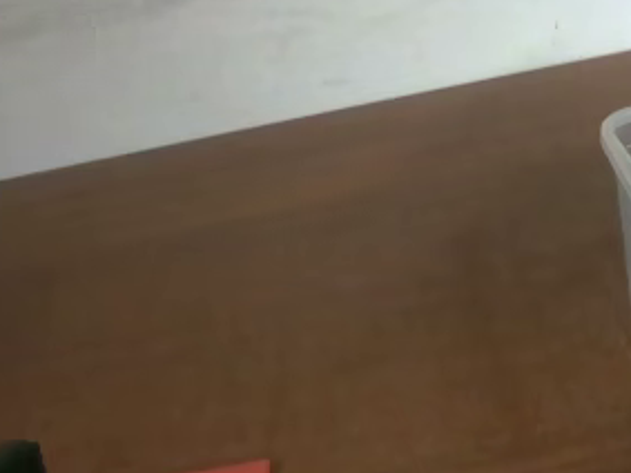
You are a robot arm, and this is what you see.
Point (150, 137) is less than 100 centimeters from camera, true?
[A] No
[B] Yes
B
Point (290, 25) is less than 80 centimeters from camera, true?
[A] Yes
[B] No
A
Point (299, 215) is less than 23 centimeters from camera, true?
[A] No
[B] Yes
A
